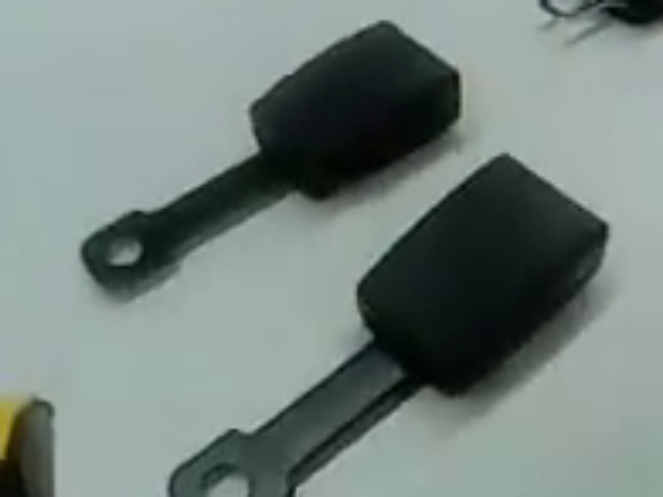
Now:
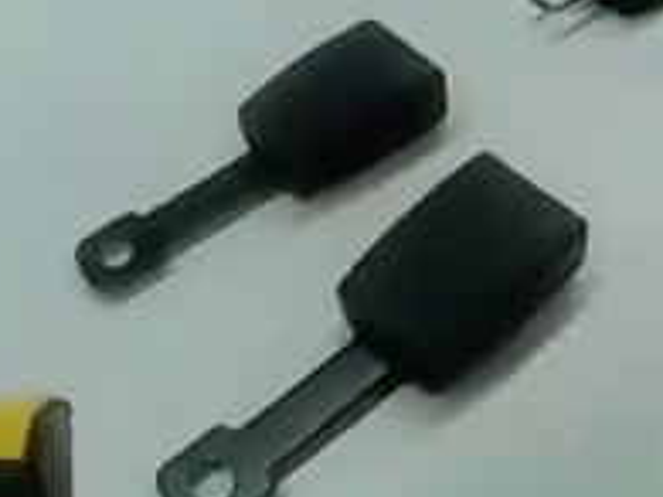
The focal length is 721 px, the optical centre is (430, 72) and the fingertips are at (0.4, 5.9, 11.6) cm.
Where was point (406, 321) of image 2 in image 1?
[424, 324]
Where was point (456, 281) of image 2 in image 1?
[475, 284]
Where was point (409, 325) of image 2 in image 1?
[427, 327]
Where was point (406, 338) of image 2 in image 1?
[423, 341]
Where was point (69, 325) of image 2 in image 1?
[75, 323]
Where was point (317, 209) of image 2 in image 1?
[331, 209]
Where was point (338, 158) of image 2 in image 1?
[351, 158]
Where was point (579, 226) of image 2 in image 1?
[600, 229]
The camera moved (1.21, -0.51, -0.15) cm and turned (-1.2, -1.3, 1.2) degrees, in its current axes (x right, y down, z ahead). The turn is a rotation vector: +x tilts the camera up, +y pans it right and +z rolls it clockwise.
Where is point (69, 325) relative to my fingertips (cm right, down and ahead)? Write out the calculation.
Same point in image 1: (75, 323)
Lens distortion: too large to triangulate
Depth ≈ 21.2 cm
Right of the camera ≈ -12.2 cm
Down from the camera ≈ 8.5 cm
Offset = (right, down, depth) - fingertips = (-12.2, 8.5, 21.2) - (0.4, 5.9, 11.6) = (-12.6, 2.6, 9.6) cm
Between the fingers? no
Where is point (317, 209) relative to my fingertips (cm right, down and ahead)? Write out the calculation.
Same point in image 1: (331, 209)
Lens distortion: small
With the camera's turn undone = (331, 209) rotated by (1.2, 1.3, -1.2) degrees = (351, 195)
Disparity in x = 351 - 317 = 34 px
Pixels from centre = 351 - 430 = -79 px
Depth = (focal length * move right - pixels from centre * move ahead) / disparity = (721 * 1.21 - (-79) * (-0.15)) / 34 = (872.41 - 11.85) / 34 = 860.56 / 34 = 25.3 cm
Right of the camera = (x - centre x) * depth / focal length = (317 - 430) * 25.3 / 721 = -4.0 cm
Down from the camera = (y - centre y) * depth / focal length = (209 - 72) * 25.3 / 721 = 4.8 cm
Offset = (right, down, depth) - fingertips = (-4.0, 4.8, 25.3) - (0.4, 5.9, 11.6) = (-4.4, -1.1, 13.7) cm
Between the fingers? no
